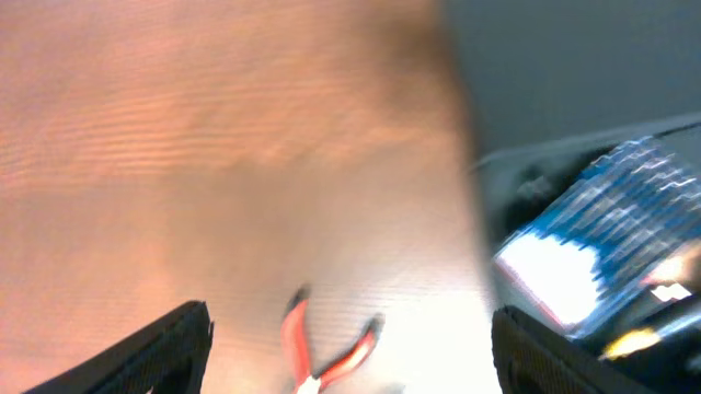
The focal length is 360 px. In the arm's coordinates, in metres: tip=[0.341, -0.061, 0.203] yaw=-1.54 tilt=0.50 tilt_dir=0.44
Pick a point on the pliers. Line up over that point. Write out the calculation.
Pliers: at (340, 367)
Spot straight below the gripper: (404, 236)
Offset right in the image ≈ -0.056 m
Offset up in the image ≈ -0.120 m
Image right, in the arm's axes = (cos(yaw), sin(yaw)) = (cos(-1.54), sin(-1.54)) = (0.031, -1.000)
Image up, in the arm's axes = (-sin(yaw), cos(yaw)) = (1.000, 0.031)
Move = offset right × image right + offset up × image up = -0.056 × (0.031, -1.000) + (-0.120) × (1.000, 0.031) = (-0.122, 0.052) m
Goal = tip + move = (0.341, -0.061) + (-0.122, 0.052) = (0.219, -0.009) m
Distance to move = √((-0.122)² + 0.052²) = 0.133 m
Lined up to begin with (within 0.02 m)? 0.133 ≥ 0.02, so no
